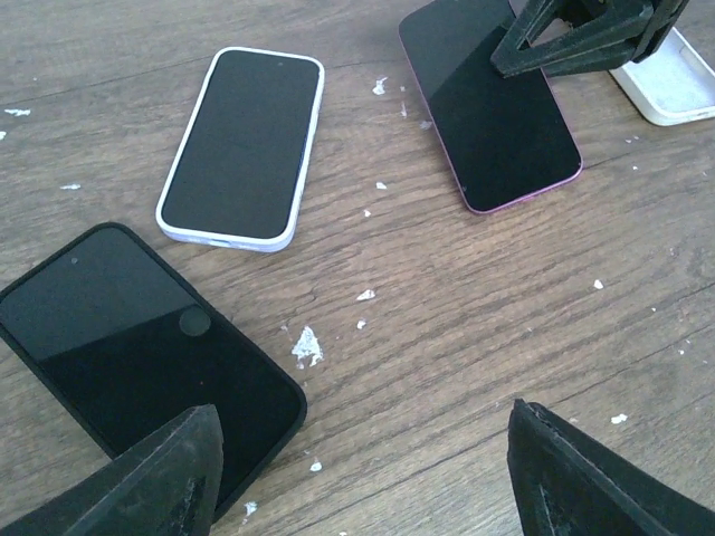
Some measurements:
**Question:** Give an estimate of the distance between the black phone near (134, 346) and the table near (469, 335).
**Answer:** Approx. 170 millimetres

**Question:** Can you see whether the table near (469, 335) or the black phone near (134, 346) is farther from the camera?
**Answer:** The table

**Question:** From the camera's point of view, how much farther is pixel (350, 310) than pixel (168, 370)?
**Answer:** Approx. 35 millimetres

**Question:** Range to pixel (333, 396)?
**Answer:** Approx. 218 millimetres

